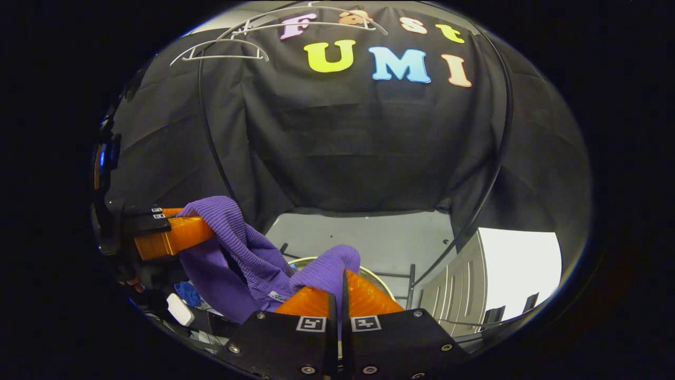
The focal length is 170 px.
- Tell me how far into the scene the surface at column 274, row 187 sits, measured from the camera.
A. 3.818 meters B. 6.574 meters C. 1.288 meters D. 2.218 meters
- C
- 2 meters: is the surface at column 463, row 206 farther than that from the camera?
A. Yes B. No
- B
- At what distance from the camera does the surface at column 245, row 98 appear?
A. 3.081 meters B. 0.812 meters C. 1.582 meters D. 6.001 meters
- B
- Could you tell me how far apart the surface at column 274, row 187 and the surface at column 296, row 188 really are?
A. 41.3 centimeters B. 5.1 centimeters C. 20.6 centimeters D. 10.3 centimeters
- C
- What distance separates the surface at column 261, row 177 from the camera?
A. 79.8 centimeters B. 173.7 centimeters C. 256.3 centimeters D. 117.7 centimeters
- D
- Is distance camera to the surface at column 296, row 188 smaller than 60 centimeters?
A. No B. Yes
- A
